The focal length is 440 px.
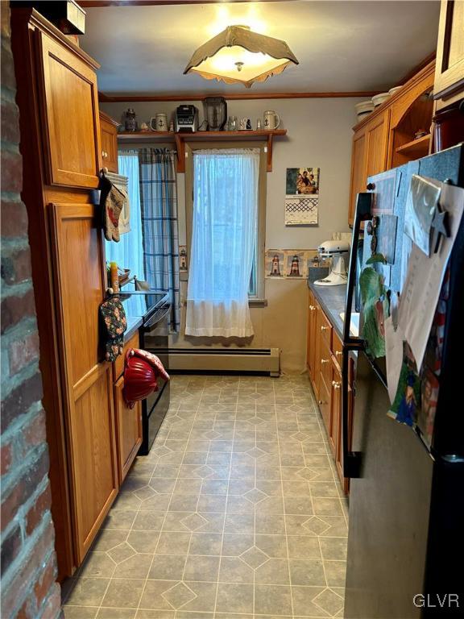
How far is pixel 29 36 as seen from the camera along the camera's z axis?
1.40 metres

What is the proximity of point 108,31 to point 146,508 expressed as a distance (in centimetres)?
264

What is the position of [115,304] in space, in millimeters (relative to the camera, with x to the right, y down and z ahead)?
(-559, -25, 2135)

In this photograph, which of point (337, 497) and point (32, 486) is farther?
point (337, 497)

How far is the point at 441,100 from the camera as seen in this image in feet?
3.50

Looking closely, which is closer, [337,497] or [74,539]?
[74,539]

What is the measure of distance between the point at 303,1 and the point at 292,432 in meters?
2.57

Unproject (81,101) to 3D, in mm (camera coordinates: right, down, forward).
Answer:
(-603, -836, 1785)

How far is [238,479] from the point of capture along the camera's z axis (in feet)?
8.58

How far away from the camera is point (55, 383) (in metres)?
1.62

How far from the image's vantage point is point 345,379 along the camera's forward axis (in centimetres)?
136

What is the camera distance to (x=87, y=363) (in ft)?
6.18

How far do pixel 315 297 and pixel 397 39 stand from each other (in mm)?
1788

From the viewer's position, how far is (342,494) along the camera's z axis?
2.47 metres

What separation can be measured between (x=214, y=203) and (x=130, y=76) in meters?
1.21

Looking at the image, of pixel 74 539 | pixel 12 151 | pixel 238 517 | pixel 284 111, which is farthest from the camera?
pixel 284 111

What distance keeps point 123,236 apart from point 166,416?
5.75 ft

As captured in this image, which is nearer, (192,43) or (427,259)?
(427,259)

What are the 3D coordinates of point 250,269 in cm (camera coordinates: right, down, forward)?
(18, -37, 414)

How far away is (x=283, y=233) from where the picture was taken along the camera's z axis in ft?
13.5

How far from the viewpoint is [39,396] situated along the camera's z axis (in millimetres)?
815

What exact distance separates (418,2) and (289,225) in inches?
82.3

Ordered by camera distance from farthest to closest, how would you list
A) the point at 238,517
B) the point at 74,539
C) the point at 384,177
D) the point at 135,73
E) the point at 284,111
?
1. the point at 284,111
2. the point at 135,73
3. the point at 238,517
4. the point at 74,539
5. the point at 384,177
